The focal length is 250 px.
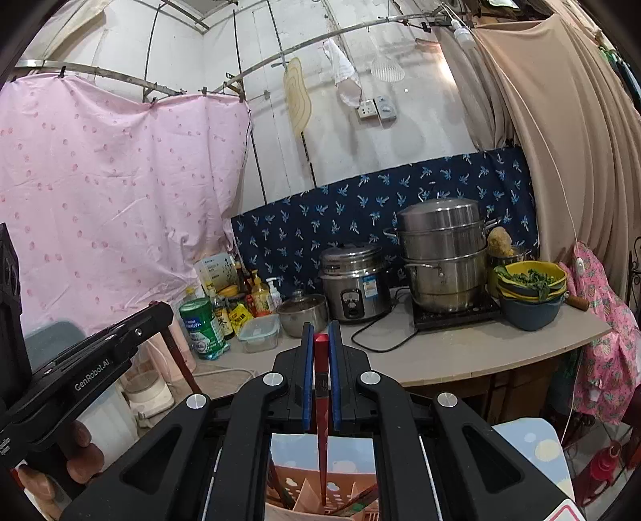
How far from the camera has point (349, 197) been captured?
1.027 meters

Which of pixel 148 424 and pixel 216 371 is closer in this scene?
pixel 148 424

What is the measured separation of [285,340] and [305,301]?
0.521ft

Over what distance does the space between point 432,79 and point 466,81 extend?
195 millimetres

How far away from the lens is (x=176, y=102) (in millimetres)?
818

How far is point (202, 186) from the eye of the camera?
38.62 inches

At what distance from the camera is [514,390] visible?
539 mm

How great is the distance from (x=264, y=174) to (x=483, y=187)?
1069 millimetres

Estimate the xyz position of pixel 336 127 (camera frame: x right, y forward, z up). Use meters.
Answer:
(0.071, 1.070, 0.692)

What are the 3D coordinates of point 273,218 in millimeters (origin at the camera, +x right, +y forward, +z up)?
(-232, 1163, 243)

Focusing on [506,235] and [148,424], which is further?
[506,235]

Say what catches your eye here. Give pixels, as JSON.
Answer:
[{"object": "pink holder", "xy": [305, 499]}, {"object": "bright red chopstick", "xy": [321, 449]}, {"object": "blue spotted tablecloth", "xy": [529, 445]}]

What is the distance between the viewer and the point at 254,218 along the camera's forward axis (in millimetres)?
1194

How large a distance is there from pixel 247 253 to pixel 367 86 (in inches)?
42.02

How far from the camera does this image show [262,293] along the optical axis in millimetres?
1062

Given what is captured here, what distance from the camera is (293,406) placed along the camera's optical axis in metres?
0.067

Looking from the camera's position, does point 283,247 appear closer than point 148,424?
No

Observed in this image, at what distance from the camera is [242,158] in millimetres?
1190
